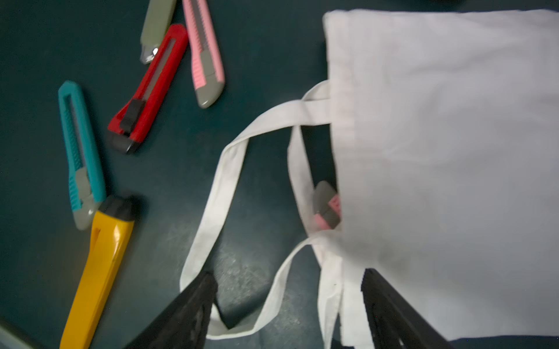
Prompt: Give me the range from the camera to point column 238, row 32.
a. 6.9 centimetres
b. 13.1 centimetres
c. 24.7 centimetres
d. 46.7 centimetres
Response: c.

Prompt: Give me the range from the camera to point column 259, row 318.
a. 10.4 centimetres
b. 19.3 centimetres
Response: b.

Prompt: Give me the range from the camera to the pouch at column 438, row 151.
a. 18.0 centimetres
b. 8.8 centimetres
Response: a.

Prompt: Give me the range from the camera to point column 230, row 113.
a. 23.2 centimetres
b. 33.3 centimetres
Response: a.

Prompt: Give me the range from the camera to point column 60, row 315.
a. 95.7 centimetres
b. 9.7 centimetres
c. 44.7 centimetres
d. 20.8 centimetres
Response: d.

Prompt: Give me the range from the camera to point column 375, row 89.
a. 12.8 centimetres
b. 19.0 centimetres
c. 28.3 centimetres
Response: b.

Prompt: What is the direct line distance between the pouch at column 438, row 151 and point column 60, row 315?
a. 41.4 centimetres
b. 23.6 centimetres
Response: a.

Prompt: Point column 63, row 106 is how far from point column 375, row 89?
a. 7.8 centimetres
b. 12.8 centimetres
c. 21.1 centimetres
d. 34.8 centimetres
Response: d.

